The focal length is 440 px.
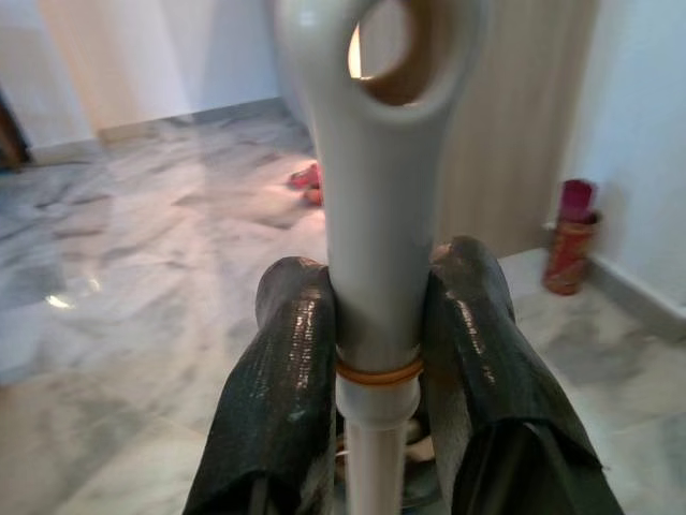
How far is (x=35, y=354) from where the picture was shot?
45.32 inches

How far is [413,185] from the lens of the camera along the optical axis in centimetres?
7.0

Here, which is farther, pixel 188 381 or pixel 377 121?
pixel 188 381

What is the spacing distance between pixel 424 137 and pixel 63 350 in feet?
4.43

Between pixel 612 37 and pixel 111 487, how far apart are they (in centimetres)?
140.3

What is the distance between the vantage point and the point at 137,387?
3.375ft

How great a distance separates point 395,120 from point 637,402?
3.522 feet

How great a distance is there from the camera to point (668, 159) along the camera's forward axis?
893 millimetres

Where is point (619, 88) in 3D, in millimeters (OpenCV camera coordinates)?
(612, -374, 955)

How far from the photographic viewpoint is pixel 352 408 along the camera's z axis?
0.338 feet

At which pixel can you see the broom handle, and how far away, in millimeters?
[376, 215], 72 millimeters

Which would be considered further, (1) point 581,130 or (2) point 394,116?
(1) point 581,130

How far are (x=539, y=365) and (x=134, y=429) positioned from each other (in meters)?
1.05

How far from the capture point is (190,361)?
1.08 m

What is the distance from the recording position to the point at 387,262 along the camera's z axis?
78 millimetres

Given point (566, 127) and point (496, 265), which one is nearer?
point (496, 265)

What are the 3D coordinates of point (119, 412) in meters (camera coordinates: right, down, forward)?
(-0.501, 0.348, 0.980)

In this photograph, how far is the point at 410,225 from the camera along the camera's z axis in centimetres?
7.5
